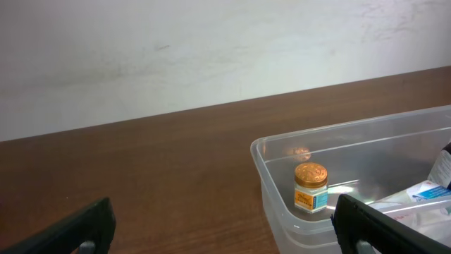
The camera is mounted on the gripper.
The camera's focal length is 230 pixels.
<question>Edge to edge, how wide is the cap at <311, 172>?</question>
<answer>3.7 centimeters</answer>
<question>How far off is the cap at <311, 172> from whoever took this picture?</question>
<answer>28.2 centimeters</answer>
